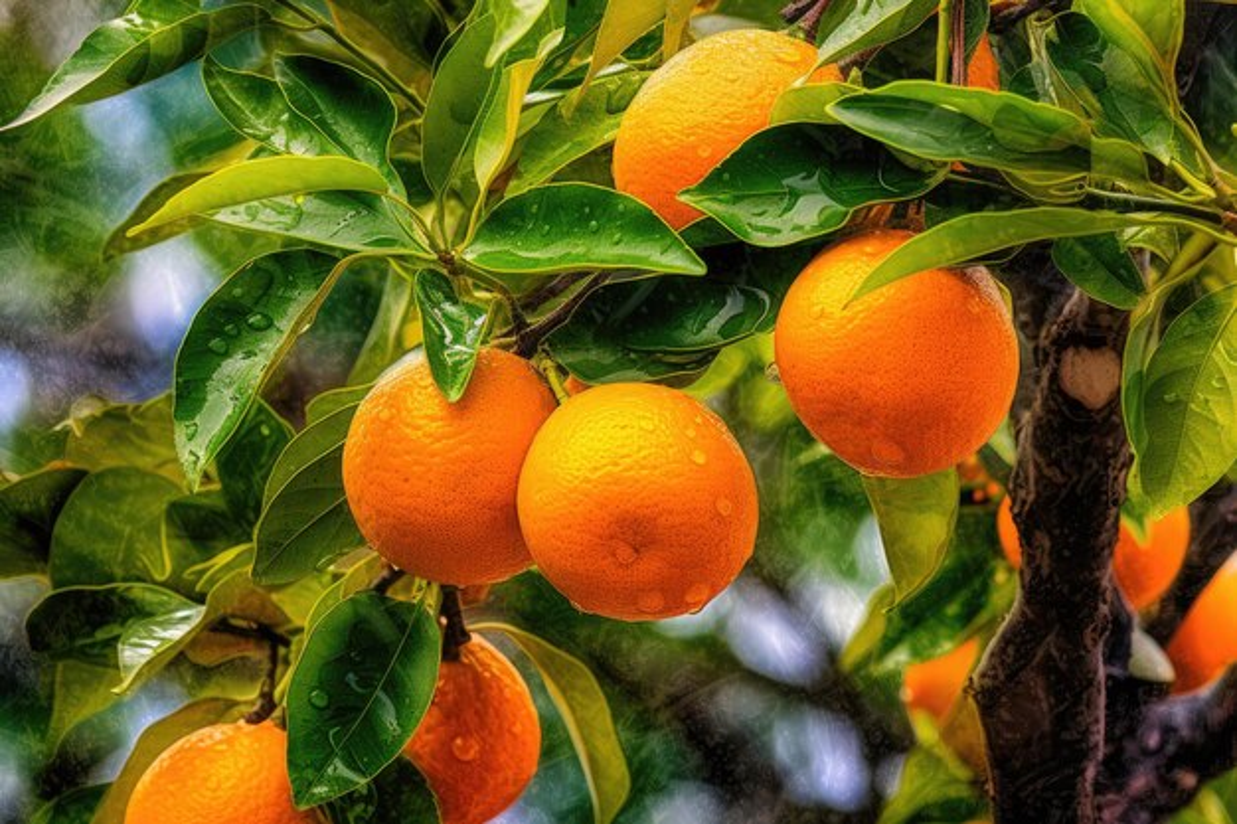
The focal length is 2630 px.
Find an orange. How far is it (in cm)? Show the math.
Pixel: (896, 360)
Edges: (785, 299), (1002, 417)
Size in the image = √((1002 - 785)² + (417 - 299)²) = 247 px
Physical size ≈ 7.1 cm
Depth = focal length · physical size / size in the image = 2630 · 7.1 / 247 = 75.6 cm
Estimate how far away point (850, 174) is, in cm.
76.4
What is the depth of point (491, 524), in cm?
79.6
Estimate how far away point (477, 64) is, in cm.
82.1
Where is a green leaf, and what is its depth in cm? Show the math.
Pixel: (998, 238)
Edges: (856, 289), (1180, 218)
Size in the image = √((1180 - 856)² + (289 - 218)²) = 332 px
Physical size ≈ 9.1 cm
Depth = focal length · physical size / size in the image = 2630 · 9.1 / 332 = 72.1 cm
